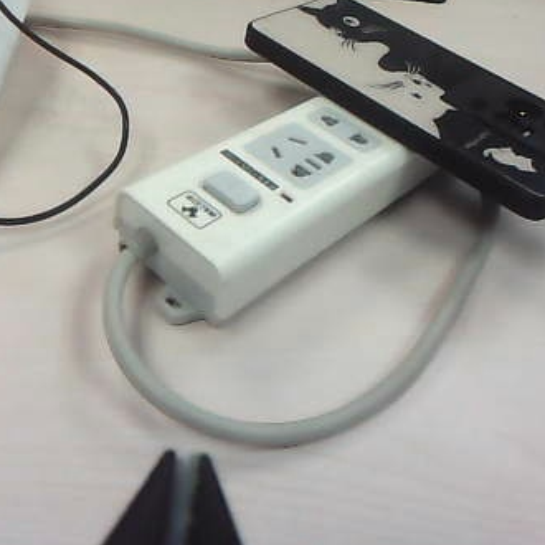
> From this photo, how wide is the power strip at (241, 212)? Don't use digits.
Six centimetres.
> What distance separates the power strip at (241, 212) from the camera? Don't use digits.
Twenty-eight centimetres.
